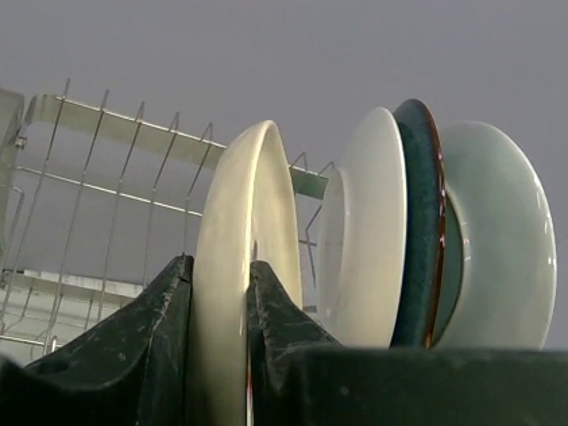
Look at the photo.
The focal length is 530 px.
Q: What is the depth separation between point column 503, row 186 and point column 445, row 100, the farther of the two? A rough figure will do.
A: Point column 445, row 100 is 258 mm farther back.
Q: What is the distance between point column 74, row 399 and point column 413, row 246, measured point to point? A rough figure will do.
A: I get 262 mm.
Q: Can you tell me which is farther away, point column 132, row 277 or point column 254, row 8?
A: Point column 132, row 277 is the farther one.
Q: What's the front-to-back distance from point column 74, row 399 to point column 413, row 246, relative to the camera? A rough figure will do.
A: My estimate is 247 mm.
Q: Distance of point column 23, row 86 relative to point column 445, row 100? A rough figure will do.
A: I'd say 439 mm.
